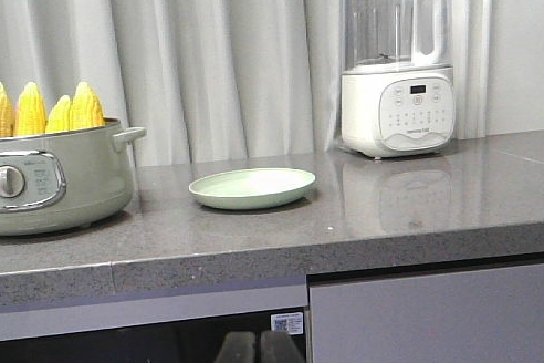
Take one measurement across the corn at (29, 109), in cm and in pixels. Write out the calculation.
Real size ≈ 4.2 cm
Edge pixels: (17, 109), (45, 109)
Size in pixels = 45 − 17 = 28 px
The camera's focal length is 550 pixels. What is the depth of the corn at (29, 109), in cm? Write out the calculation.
Depth = focal length × real size / size in pixels = 550 × 4.2 / 28 = 82.5 cm
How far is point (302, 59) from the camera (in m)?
1.206
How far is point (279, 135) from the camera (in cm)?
126.3
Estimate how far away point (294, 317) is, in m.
0.692
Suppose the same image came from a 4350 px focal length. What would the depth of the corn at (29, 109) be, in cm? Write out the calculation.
Depth = focal length × real size / size in pixels = 4350 × 4.2 / 28 = 652.5 cm
